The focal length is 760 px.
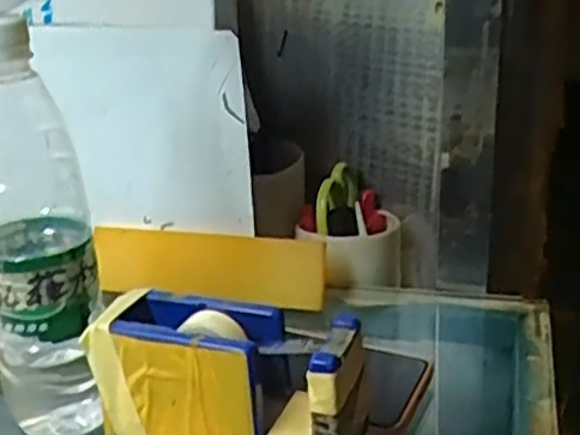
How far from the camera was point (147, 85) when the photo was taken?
1.763 feet

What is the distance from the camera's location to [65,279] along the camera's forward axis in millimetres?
390

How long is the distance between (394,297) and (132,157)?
0.223 meters

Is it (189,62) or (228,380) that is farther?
(189,62)

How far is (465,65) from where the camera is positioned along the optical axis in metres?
0.614

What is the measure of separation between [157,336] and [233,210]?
20.9 cm

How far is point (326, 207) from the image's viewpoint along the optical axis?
23.31 inches

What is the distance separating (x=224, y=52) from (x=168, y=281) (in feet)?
0.630

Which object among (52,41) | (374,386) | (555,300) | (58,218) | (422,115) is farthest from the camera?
(555,300)

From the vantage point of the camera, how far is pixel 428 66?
0.585m

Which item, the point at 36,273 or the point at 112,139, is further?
the point at 112,139

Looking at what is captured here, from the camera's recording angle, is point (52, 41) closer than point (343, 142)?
Yes

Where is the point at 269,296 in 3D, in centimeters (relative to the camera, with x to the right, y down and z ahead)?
(-1.6, 6.1, 58.4)

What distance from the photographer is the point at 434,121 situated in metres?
0.604

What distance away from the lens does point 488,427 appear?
1.993 ft

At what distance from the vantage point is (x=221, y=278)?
1.934ft

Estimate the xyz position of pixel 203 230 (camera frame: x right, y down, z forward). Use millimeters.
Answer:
(-67, 10, 586)

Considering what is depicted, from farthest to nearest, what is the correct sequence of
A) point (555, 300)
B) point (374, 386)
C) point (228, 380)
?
point (555, 300), point (374, 386), point (228, 380)

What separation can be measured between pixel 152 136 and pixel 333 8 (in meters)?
0.192

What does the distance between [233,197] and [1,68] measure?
22.3 cm

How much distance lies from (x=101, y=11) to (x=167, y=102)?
0.139 m

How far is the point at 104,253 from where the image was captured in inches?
24.25

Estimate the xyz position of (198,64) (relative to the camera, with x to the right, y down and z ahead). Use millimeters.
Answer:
(-63, -106, 522)
